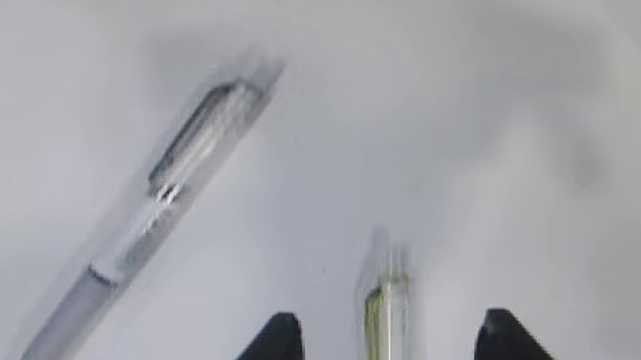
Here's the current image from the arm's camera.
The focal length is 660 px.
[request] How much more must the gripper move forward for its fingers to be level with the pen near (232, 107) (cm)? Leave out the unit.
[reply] 12.0
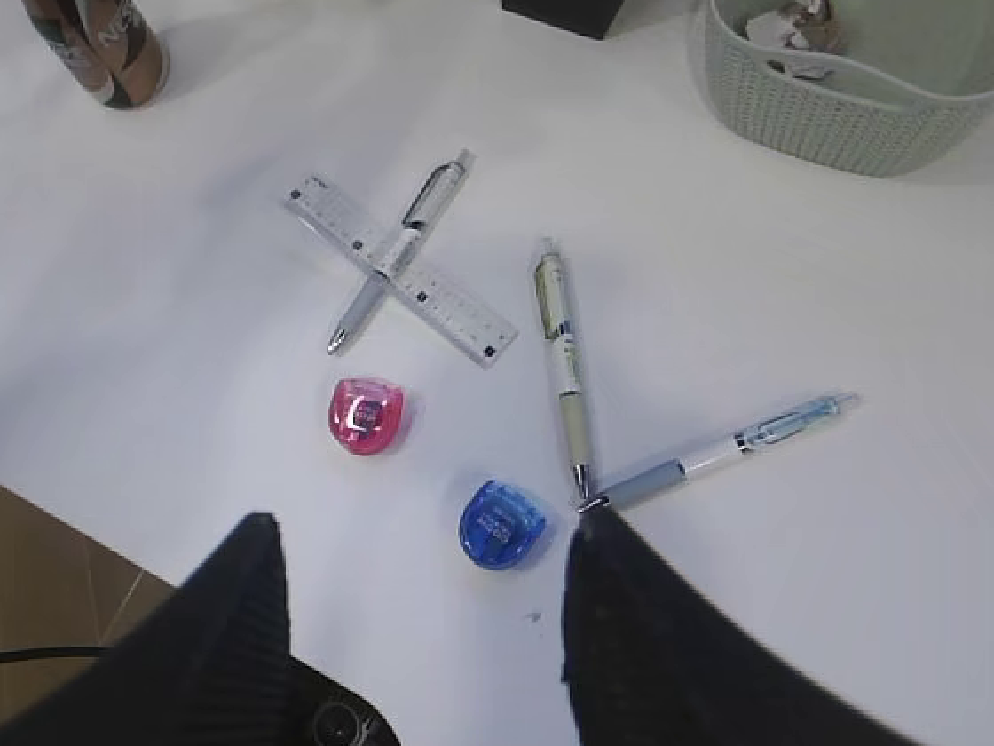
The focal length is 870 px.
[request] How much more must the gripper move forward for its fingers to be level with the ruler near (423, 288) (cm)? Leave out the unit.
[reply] 37.0
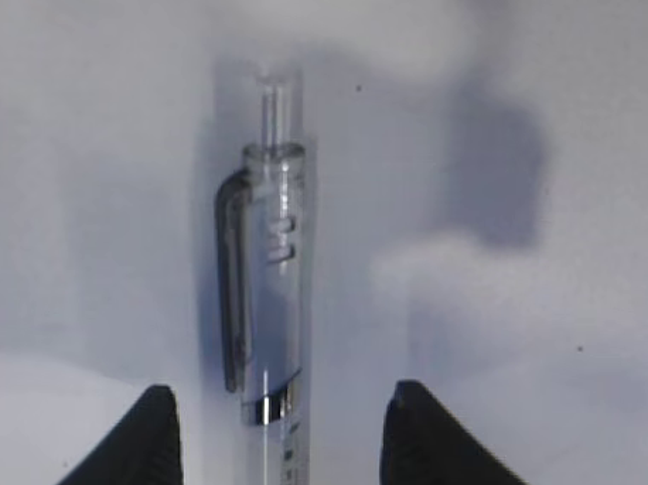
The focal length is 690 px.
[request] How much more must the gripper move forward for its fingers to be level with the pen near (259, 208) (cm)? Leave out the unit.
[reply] 1.2
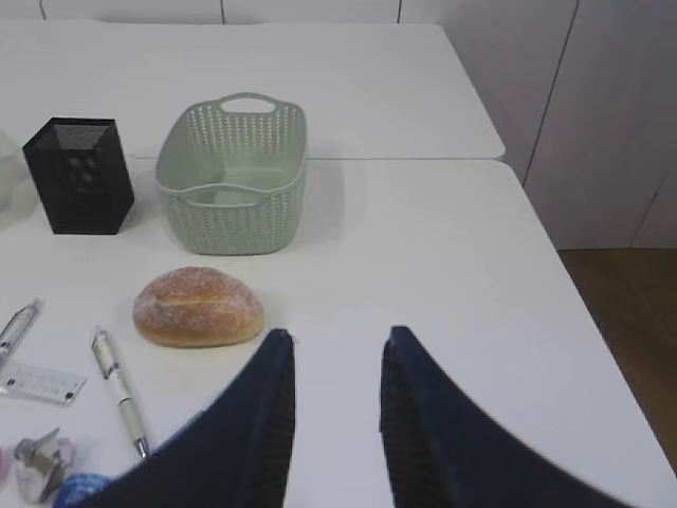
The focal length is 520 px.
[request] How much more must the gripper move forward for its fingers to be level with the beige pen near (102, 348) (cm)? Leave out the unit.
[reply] 28.1
